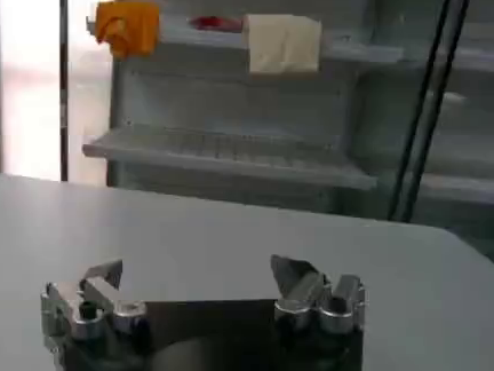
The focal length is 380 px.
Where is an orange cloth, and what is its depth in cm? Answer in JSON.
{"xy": [129, 22], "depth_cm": 105.8}
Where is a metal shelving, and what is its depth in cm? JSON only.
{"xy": [240, 155], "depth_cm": 122.8}
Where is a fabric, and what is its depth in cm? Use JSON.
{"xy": [284, 37], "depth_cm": 103.4}
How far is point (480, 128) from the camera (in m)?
1.365
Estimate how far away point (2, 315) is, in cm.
31.4
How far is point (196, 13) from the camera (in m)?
1.412
